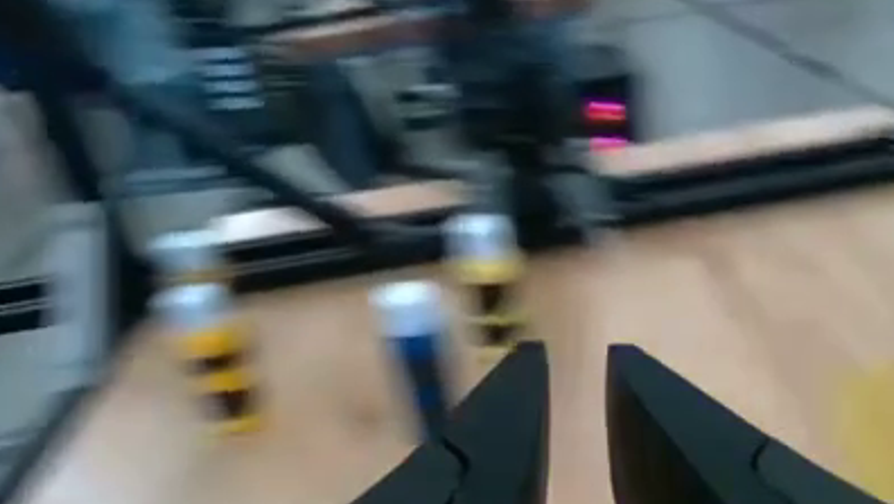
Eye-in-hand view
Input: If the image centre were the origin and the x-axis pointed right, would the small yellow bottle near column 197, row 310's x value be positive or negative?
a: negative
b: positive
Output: a: negative
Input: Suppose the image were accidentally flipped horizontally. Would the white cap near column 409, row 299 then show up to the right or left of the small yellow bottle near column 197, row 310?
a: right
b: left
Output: b: left
